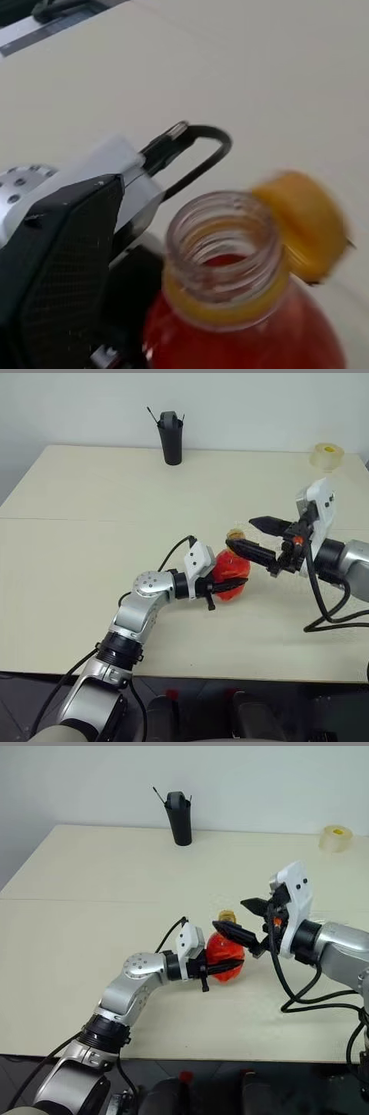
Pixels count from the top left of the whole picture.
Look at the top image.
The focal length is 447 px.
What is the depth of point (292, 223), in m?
0.117
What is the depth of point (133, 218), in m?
0.147
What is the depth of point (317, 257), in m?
0.119
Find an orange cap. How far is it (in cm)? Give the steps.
Position in the image: (300, 226)
Edges: (282, 171), (331, 271)
Size in the image = sqrt((331 - 282)^2 + (271 - 171)^2) = 111 px
True size: about 3.1 cm
Depth = focal length * true size / size in the image = 447 * 3.1 / 111 = 12.5 cm
